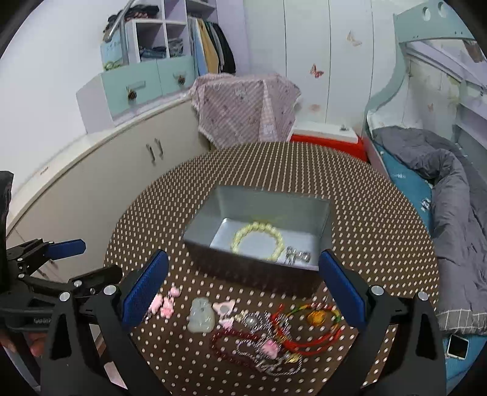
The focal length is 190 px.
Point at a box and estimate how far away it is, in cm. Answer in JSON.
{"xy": [303, 219], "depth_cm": 22.9}
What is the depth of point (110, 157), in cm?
62.4
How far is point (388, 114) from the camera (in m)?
1.19
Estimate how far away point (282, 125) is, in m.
1.26
